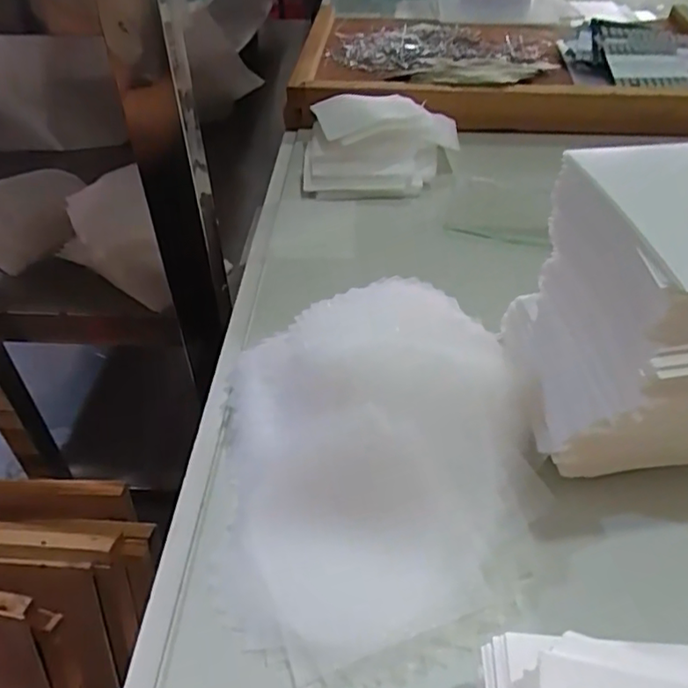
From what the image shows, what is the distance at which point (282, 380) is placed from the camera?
330mm

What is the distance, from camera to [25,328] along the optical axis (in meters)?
0.574

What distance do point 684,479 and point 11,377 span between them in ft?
1.976

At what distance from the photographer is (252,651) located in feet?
0.850

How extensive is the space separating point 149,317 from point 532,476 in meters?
0.393

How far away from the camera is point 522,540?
0.283 m

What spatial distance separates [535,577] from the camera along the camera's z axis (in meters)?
0.277

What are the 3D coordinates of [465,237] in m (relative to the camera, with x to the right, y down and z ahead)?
(0.095, -0.083, 0.475)

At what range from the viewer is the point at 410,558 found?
27.2 cm

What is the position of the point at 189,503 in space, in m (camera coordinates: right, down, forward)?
(-0.080, 0.083, 0.315)

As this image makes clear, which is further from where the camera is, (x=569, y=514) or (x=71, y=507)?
(x=71, y=507)

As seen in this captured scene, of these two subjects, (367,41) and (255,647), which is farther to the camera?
(367,41)

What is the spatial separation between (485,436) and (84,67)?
0.601 m

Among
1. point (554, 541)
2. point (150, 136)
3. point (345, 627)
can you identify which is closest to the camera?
point (345, 627)

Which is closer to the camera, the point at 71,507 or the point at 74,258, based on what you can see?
the point at 74,258

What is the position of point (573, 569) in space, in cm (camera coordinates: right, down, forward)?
(10.6, 10.4, 28.1)

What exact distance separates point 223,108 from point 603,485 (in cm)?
69.9

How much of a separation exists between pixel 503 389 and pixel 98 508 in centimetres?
51.4

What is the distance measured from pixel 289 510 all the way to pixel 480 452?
96 mm

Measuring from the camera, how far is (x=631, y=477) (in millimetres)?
316

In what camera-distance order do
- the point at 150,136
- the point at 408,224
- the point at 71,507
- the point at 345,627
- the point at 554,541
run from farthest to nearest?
the point at 150,136 → the point at 71,507 → the point at 408,224 → the point at 554,541 → the point at 345,627

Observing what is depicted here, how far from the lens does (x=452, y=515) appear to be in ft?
0.923

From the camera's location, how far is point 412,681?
0.819 ft
